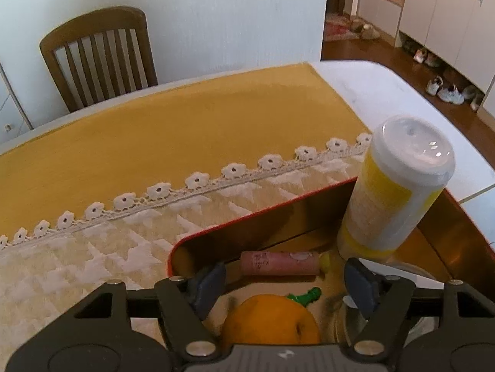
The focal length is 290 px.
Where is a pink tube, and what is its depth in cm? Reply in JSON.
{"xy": [254, 262], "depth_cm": 18.3}
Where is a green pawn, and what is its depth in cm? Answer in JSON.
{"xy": [314, 293], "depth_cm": 18.5}
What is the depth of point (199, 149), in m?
0.274
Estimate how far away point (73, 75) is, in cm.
74.5
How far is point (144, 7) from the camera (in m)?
0.717
